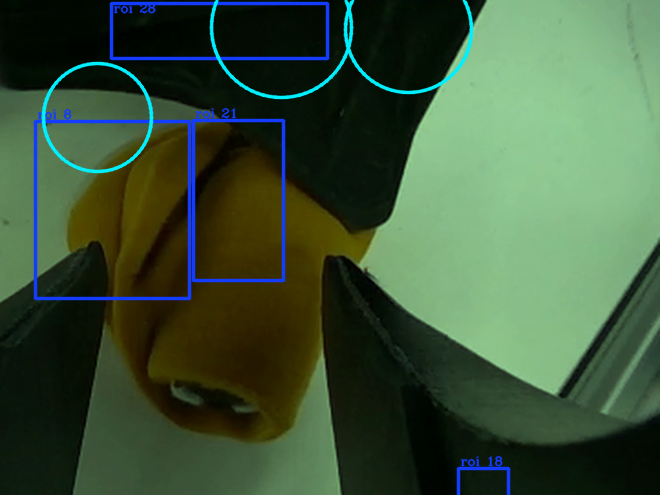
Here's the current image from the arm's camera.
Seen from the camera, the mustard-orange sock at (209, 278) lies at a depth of 6.7 in.
